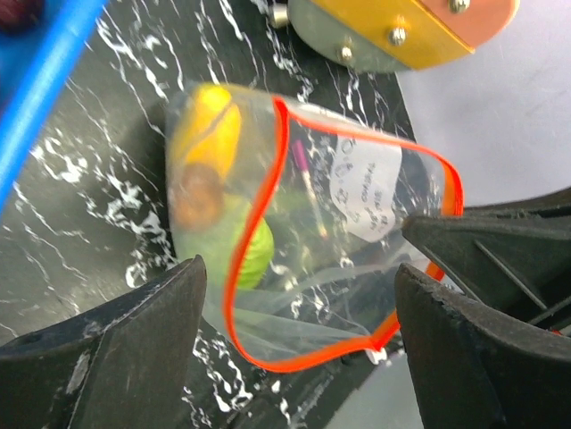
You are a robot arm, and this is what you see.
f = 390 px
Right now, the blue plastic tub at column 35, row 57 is 0.198 m from the gripper tips.
